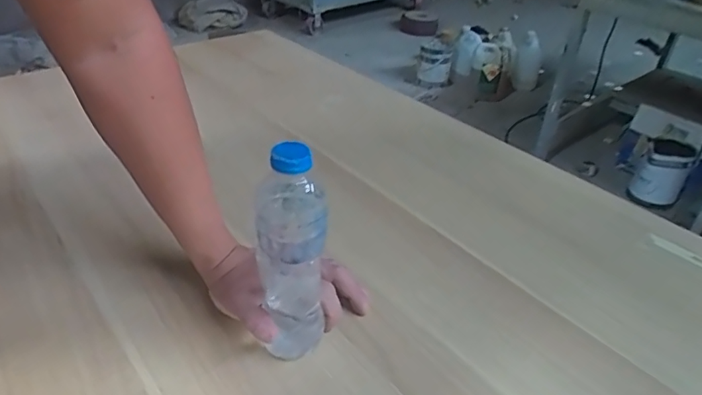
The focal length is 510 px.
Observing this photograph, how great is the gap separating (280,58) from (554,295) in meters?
0.744

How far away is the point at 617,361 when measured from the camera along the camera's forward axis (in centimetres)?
51.1

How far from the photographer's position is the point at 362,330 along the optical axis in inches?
20.78

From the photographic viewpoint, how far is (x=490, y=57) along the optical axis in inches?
90.81

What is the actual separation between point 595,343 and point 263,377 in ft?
1.112

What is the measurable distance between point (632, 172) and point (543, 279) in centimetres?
184.7

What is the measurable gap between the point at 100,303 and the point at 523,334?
45.0 centimetres

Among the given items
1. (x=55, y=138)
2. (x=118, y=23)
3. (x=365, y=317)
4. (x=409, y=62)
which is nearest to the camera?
(x=118, y=23)

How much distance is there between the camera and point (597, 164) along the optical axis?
231.9cm

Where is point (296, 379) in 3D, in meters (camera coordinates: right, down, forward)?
(-0.051, 0.170, 0.478)

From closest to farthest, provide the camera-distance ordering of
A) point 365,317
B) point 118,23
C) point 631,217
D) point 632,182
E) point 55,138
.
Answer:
1. point 118,23
2. point 365,317
3. point 631,217
4. point 55,138
5. point 632,182

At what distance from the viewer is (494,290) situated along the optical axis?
59.8cm

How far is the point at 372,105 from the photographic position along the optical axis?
0.903 m

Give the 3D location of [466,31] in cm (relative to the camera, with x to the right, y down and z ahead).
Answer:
(53.3, -76.9, 236.6)

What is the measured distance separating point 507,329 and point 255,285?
10.61 inches

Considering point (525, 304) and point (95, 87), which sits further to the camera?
point (525, 304)

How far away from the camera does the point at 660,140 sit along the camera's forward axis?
1965 mm

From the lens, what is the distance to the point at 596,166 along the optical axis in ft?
7.593

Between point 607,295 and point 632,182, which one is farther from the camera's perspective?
point 632,182

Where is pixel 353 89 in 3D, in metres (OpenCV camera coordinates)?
(0.004, -0.199, 0.941)

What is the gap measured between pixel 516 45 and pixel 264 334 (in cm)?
229.8

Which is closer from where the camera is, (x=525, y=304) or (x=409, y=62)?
(x=525, y=304)

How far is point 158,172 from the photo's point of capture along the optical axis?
464 millimetres
